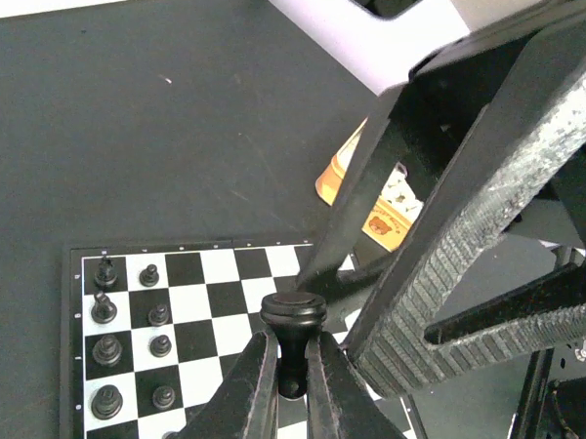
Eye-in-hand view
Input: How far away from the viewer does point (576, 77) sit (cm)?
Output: 6.2 centimeters.
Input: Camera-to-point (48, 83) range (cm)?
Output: 40.0 centimeters.
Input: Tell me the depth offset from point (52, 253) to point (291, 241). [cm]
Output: 8.4 centimeters.
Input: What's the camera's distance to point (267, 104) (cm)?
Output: 52.4 centimeters.
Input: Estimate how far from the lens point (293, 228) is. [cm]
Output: 42.5 centimeters.
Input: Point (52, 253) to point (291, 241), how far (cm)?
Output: 21.4 centimeters.
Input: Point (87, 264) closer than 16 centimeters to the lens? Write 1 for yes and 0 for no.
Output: 0
